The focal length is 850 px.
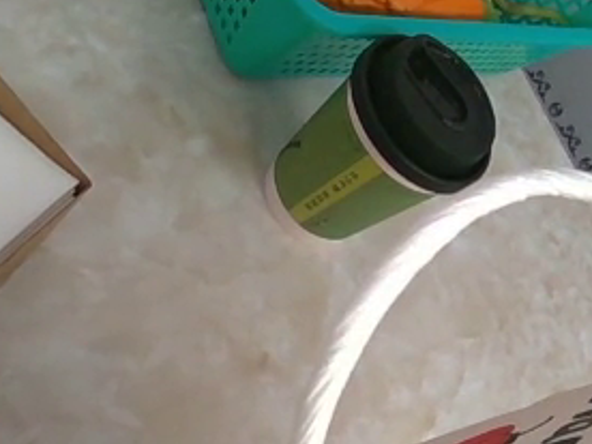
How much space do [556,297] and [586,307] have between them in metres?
0.033

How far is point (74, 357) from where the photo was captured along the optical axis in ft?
1.275

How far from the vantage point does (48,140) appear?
363mm

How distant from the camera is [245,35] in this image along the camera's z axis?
1.619 ft

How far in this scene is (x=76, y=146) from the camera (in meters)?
0.438

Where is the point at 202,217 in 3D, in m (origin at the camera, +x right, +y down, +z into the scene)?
(-0.052, -0.002, 0.466)

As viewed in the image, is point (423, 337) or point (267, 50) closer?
point (267, 50)

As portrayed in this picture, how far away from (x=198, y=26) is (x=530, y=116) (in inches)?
12.40

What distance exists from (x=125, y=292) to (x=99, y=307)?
17 millimetres

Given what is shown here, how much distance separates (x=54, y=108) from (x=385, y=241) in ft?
0.727

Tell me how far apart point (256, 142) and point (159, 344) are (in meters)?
0.151

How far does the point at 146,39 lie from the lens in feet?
1.630

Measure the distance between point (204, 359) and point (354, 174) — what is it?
0.121 meters

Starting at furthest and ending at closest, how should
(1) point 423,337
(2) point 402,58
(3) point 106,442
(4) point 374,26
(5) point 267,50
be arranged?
(1) point 423,337, (5) point 267,50, (4) point 374,26, (2) point 402,58, (3) point 106,442

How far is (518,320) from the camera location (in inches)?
23.10

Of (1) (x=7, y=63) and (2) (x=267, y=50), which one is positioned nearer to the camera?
(1) (x=7, y=63)

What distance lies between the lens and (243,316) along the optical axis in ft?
1.489

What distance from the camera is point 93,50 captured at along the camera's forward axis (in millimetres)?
471

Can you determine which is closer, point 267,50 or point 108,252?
point 108,252

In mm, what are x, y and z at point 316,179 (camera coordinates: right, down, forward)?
(11, -23, 457)

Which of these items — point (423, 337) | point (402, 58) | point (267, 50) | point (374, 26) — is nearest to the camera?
point (402, 58)

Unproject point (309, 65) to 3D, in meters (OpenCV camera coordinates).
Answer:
(0.008, -0.096, 0.525)

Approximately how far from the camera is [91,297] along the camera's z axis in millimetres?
407
